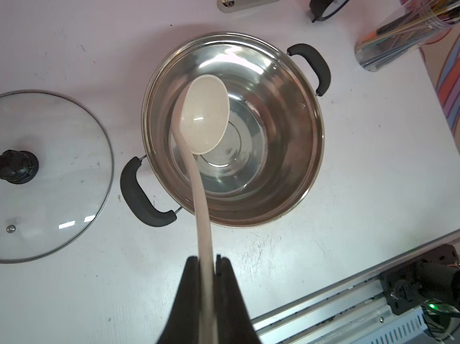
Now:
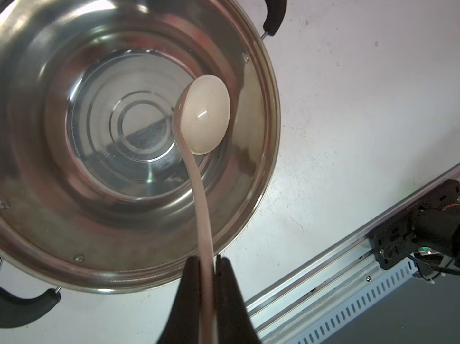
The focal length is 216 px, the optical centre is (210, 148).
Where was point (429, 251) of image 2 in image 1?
[436, 310]
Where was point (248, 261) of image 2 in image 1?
[278, 270]
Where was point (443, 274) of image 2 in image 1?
[451, 337]
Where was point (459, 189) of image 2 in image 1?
[455, 254]
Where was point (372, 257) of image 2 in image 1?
[384, 299]
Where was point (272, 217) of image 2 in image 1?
[300, 236]
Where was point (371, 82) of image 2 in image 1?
[377, 151]
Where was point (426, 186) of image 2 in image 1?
[426, 244]
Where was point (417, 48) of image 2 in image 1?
[409, 135]
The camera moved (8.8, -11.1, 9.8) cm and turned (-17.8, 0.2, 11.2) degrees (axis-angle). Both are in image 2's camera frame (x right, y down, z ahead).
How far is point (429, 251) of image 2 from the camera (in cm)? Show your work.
In image 1: (436, 310)
Lens distortion: small, but non-square pixels can throw off triangulation
Depth ≈ 38.0 cm
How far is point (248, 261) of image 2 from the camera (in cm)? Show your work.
In image 1: (278, 270)
Lens distortion: small, but non-square pixels can throw off triangulation
Depth ≈ 32.9 cm
